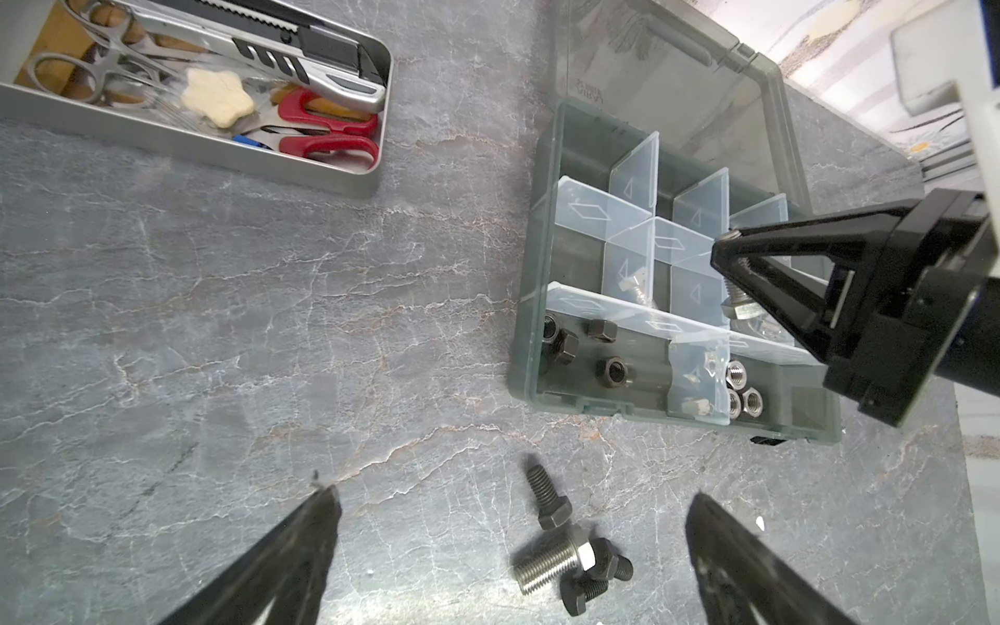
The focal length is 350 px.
In gripper coordinates, how is the steel tray at (325, 178) offset from the fingertips?
A: left by 10.4 cm, then down by 6.1 cm, then forward by 14.6 cm
B: right by 10.4 cm, then up by 6.1 cm, then forward by 14.6 cm
C: left by 10.4 cm, then up by 6.1 cm, then forward by 14.6 cm
D: right by 10.4 cm, then down by 6.1 cm, then forward by 14.6 cm
Answer: C
In gripper coordinates, how is the silver screw at (547, 564) offset from the fingertips?
A: left by 2.4 cm, then up by 14.3 cm, then forward by 6.4 cm
B: right by 2.4 cm, then up by 14.3 cm, then forward by 6.4 cm
C: right by 2.4 cm, then down by 14.3 cm, then forward by 6.4 cm
D: left by 2.4 cm, then down by 14.3 cm, then forward by 6.4 cm
Answer: C
